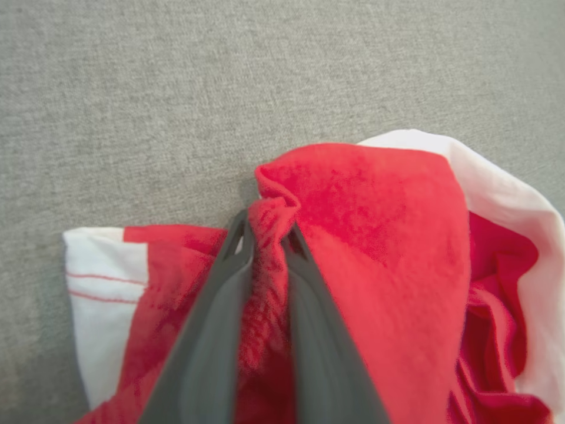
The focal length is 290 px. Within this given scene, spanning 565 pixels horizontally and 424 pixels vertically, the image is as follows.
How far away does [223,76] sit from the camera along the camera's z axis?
0.112m

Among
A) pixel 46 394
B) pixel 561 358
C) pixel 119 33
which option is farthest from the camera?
pixel 561 358

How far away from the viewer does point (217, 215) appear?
0.340 feet

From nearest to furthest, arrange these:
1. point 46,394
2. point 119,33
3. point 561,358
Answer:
point 46,394 < point 119,33 < point 561,358

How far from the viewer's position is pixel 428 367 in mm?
92

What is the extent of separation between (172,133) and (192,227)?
1.39 inches

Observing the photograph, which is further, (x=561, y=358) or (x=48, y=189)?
(x=561, y=358)

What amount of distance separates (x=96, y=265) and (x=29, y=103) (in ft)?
0.188

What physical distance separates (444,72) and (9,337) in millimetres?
231

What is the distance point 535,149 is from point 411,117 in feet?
0.385

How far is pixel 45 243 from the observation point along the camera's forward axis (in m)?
0.080

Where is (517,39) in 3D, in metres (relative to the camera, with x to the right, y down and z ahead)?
(0.178, -0.131, 0.219)

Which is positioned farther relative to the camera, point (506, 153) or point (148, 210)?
point (506, 153)

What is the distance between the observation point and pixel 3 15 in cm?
8.2

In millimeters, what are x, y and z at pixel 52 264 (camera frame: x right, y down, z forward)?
(-70, 16, 81)

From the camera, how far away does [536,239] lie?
133 mm

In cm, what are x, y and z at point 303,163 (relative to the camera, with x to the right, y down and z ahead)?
(0.7, -1.7, 10.1)

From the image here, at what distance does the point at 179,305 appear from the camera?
8.6cm

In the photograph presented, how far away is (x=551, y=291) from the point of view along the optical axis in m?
0.127

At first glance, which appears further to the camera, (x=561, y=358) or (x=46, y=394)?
(x=561, y=358)

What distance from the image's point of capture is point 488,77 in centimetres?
19.0

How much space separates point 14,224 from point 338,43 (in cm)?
15.2

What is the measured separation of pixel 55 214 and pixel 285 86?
0.327ft
